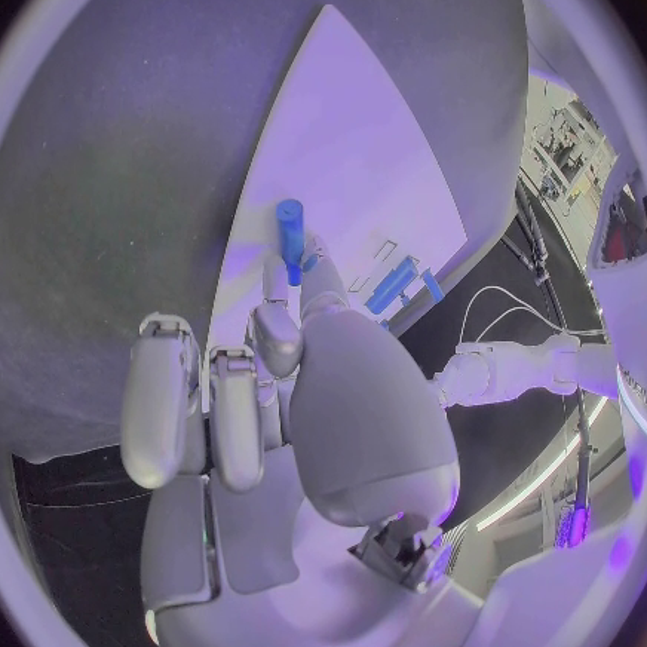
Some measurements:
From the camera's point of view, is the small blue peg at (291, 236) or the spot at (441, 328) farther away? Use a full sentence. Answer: Out of the spot at (441, 328) and the small blue peg at (291, 236), the one further from the camera is the spot at (441, 328).
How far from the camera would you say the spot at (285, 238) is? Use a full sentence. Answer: Looking through the camera, the spot at (285, 238) is about 10.3cm away.
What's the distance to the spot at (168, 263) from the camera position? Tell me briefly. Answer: The spot at (168, 263) appears at a camera distance of 8.6cm.
